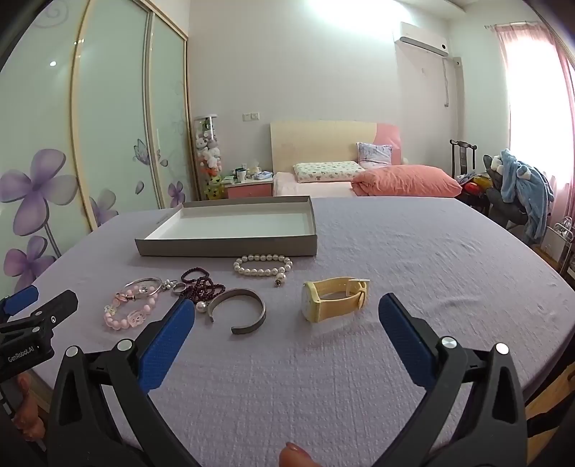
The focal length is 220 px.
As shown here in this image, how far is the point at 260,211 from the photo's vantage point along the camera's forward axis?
20.09 inches

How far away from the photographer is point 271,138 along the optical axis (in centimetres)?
216.5

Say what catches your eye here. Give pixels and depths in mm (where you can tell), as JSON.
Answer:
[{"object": "cuff", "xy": [239, 309], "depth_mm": 240}, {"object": "tray", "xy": [226, 246], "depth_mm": 330}, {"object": "yellow watch", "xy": [334, 298]}]

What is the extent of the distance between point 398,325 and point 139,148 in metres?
1.71

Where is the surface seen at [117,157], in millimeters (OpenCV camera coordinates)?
(-1032, -464, 1000)

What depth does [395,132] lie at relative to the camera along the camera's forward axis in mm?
2165

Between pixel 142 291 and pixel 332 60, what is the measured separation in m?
2.65

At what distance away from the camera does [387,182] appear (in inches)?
47.95

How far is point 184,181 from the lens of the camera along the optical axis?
6.590 ft

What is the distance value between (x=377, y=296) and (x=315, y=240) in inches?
4.81

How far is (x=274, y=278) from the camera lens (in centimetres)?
29.0

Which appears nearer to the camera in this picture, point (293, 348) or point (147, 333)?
point (147, 333)

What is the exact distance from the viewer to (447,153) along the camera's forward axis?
91.53 inches

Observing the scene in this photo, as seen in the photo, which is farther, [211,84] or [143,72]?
[211,84]

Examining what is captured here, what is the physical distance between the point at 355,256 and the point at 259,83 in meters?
2.34

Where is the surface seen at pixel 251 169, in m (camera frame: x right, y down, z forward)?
(-0.376, -0.672, 2.251)

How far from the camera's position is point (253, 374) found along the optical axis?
0.537 feet

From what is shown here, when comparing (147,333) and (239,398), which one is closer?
(147,333)
